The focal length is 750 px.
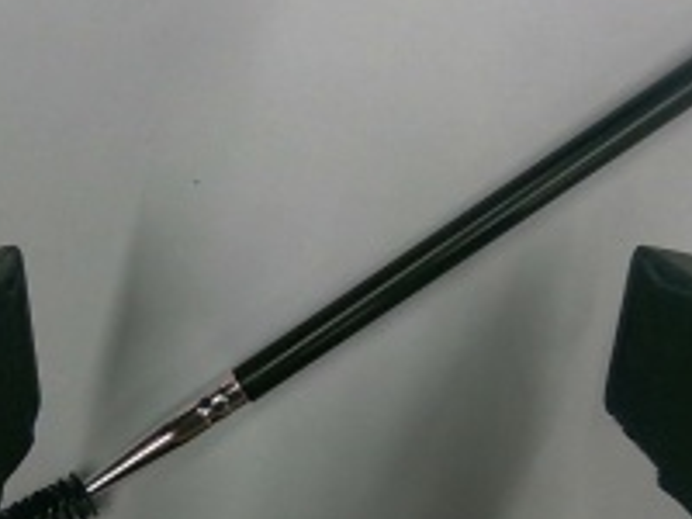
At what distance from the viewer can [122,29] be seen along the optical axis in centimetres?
11.2

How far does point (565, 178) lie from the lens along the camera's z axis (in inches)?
4.58

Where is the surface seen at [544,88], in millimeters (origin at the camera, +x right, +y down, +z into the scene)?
(29, -25, 116)

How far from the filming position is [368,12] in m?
0.114

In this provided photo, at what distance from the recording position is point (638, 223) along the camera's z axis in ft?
0.390

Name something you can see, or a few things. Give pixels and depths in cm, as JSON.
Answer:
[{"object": "thin black-handled spiral-bristled brush", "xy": [437, 250], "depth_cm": 11.6}]

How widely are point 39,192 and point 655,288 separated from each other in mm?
87

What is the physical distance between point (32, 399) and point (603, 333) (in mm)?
85

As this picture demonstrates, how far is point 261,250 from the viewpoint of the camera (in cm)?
11.6

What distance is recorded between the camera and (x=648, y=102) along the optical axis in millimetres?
116

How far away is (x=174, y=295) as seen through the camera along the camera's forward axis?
0.115m

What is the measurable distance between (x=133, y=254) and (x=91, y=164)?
0.59 inches

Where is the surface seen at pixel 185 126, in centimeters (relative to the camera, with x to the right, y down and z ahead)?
(-2.5, -2.0, 11.4)

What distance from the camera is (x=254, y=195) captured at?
0.115 meters

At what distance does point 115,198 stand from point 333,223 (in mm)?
34
